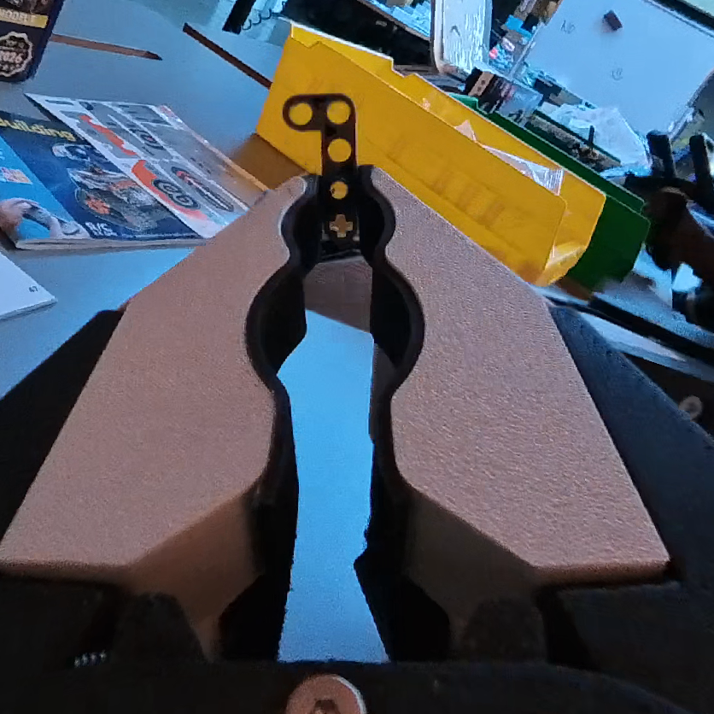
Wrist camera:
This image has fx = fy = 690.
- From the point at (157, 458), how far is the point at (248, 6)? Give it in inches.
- 141.4 in
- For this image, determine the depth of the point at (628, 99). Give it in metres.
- 3.590 m
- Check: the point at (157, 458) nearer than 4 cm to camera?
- no
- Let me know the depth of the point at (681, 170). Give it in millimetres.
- 1246 mm
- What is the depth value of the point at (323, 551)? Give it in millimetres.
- 248 mm
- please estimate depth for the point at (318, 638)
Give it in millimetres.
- 221 mm
